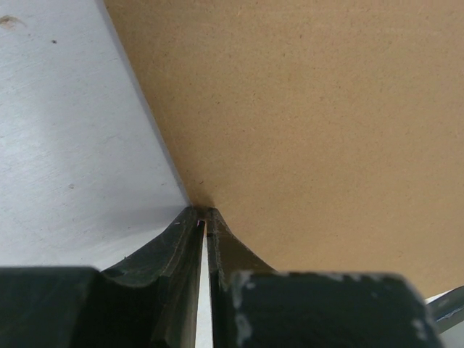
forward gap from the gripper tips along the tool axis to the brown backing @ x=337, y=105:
0.028 metres
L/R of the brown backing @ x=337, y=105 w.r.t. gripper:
Right
